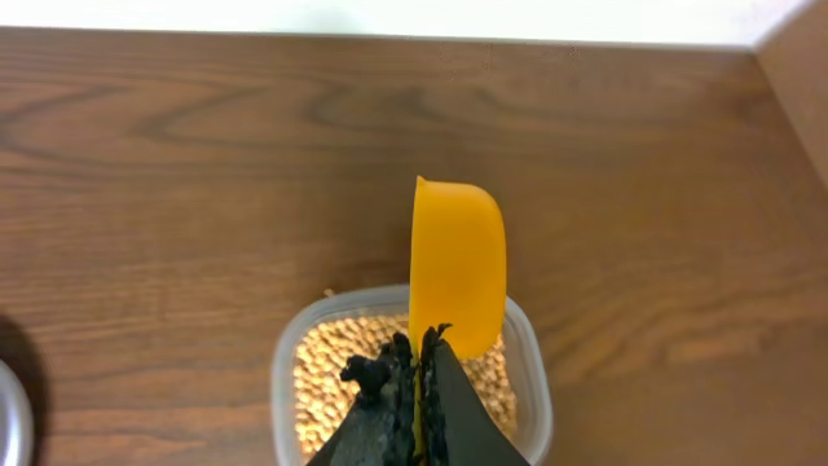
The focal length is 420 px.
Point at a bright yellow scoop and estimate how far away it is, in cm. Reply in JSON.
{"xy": [458, 237], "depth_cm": 12.5}
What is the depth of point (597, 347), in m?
0.344
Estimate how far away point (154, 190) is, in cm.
33.0
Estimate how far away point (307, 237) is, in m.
0.337
